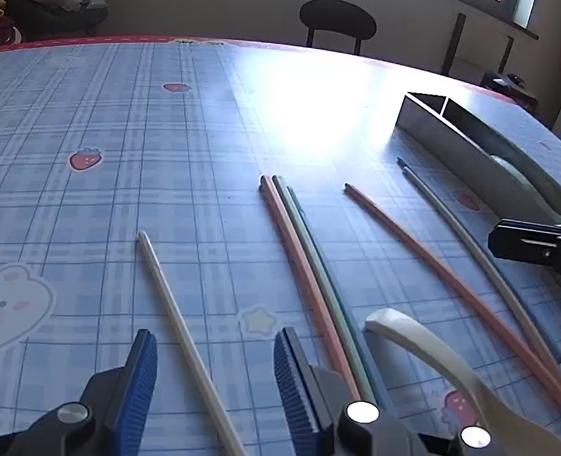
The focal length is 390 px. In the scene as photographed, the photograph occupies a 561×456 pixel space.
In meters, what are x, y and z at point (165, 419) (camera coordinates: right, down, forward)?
(-0.045, 0.078, 0.139)

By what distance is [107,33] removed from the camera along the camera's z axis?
1.061 m

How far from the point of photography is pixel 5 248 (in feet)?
0.593

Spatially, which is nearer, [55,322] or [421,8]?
[55,322]

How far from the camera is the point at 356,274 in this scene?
22.8cm

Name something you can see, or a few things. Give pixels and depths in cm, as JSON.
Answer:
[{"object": "white chopstick", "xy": [209, 383], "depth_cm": 15.4}, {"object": "dark chair", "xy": [335, 21], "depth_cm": 110.0}, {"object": "white spoon", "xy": [474, 390], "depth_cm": 15.9}, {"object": "pink chopstick", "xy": [455, 283], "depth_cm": 23.6}]

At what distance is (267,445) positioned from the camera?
140 millimetres

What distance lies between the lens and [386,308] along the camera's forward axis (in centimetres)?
21.2

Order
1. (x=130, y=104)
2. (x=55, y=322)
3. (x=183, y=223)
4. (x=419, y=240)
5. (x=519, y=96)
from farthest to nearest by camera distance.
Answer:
(x=519, y=96)
(x=130, y=104)
(x=419, y=240)
(x=183, y=223)
(x=55, y=322)

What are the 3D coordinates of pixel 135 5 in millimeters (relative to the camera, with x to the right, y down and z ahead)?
(-432, -726, 1035)

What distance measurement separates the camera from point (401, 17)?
1.303 meters

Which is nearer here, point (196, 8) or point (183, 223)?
point (183, 223)

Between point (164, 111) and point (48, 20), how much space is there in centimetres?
73.1

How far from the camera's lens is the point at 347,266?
0.231 metres

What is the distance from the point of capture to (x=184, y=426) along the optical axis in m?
0.139

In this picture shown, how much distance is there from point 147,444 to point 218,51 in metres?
0.504

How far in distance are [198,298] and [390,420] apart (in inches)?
5.21

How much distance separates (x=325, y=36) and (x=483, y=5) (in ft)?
2.692
